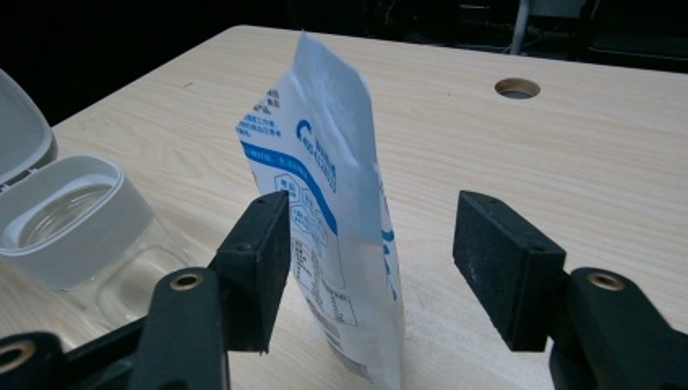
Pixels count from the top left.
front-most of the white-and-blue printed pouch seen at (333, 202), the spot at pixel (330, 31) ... the white-and-blue printed pouch seen at (333, 202)
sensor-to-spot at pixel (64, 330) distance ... 26.2 cm
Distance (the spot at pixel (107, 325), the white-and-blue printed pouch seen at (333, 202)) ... 24.7 cm
